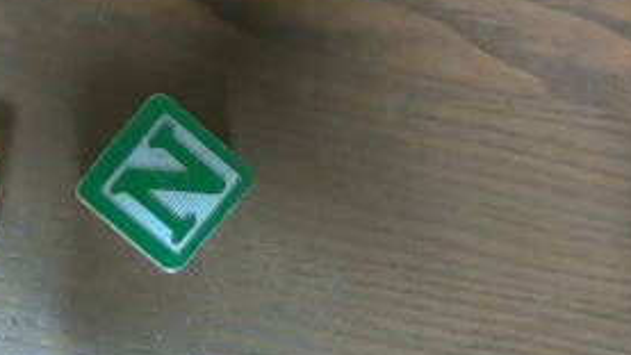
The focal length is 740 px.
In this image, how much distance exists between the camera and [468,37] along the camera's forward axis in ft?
0.702

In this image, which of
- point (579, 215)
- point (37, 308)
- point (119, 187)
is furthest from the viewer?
point (579, 215)

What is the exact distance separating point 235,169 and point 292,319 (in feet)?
0.168

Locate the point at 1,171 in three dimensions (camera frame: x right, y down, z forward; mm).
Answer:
(-79, -2, 179)

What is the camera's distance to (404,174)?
0.206 m

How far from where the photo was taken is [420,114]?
20.9 centimetres

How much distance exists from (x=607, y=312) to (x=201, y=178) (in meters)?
0.125

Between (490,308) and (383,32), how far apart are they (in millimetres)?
80

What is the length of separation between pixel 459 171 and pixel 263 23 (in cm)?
6.6

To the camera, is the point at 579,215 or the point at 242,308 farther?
the point at 579,215

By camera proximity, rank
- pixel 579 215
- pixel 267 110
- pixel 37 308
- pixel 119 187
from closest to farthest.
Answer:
1. pixel 119 187
2. pixel 37 308
3. pixel 267 110
4. pixel 579 215

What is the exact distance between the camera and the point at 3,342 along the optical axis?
17.5 cm

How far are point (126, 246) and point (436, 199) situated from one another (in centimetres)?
8.4

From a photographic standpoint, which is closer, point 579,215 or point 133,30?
point 133,30

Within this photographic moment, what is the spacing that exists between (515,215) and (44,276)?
128 millimetres

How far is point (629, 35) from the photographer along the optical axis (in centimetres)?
22.6

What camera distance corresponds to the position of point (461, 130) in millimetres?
211

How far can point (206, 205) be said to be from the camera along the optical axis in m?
0.162

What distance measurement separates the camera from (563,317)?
214mm

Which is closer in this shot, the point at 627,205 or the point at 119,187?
the point at 119,187

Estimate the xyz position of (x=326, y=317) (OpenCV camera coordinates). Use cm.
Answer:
(0.3, 3.7, 19.7)

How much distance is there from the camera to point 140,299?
0.185m

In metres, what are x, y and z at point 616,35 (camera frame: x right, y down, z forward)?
(0.081, -0.038, 0.225)
